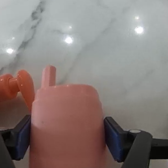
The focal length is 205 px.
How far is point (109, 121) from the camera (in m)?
0.117
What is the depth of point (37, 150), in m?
0.109
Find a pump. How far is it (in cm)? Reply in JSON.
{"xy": [67, 120], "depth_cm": 11.1}
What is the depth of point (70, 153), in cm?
10.5
